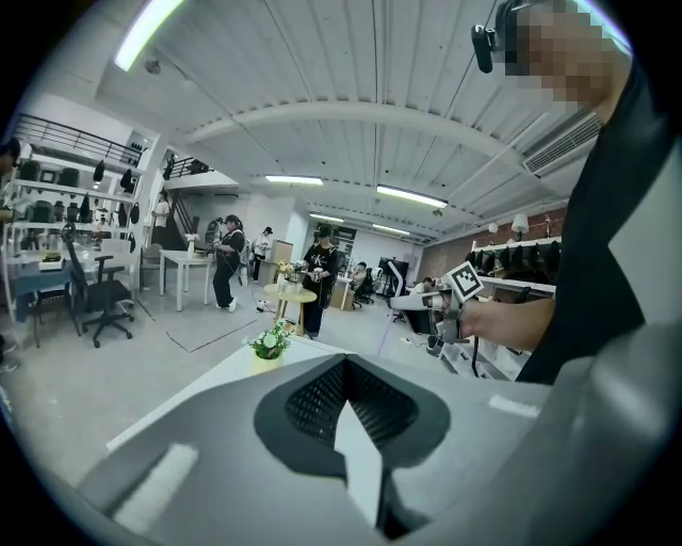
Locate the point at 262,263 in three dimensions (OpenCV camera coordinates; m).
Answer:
(-2.034, -0.268, 3.856)

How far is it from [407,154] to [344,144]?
91.0 centimetres

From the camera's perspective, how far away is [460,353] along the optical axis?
1.682 metres

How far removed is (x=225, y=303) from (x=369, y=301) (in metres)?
3.949

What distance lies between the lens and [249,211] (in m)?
4.450

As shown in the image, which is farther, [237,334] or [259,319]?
[259,319]

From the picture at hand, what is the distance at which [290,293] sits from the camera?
161.4 cm

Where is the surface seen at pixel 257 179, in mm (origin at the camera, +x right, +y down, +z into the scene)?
(-2264, -2523, 3638)

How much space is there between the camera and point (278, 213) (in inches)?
174.82

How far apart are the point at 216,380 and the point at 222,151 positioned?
410.4 centimetres

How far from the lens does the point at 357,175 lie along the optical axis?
282.8cm

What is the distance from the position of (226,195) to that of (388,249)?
5.523 metres

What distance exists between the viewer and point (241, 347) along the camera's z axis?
1573mm

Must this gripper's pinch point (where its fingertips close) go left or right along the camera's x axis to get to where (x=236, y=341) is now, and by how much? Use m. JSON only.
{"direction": "left", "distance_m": 1.260}

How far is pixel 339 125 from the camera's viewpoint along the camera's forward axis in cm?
159.9

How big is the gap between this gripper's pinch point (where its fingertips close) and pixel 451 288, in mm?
275

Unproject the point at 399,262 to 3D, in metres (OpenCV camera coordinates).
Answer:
(1.707, -0.350, 4.717)

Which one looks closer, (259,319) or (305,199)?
(259,319)

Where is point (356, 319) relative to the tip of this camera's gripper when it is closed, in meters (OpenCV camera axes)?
(0.284, 0.897, 3.213)

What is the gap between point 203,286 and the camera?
2.685 m

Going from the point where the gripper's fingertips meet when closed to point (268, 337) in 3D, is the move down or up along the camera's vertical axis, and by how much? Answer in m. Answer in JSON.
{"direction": "down", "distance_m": 0.120}

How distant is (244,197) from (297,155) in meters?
3.034

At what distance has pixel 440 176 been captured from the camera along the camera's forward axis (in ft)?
6.831

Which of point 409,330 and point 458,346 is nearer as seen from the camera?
point 458,346

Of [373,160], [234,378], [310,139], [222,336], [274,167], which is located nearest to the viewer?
[234,378]

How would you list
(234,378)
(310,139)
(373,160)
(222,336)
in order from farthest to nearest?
(373,160), (310,139), (222,336), (234,378)

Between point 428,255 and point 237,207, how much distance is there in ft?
21.376
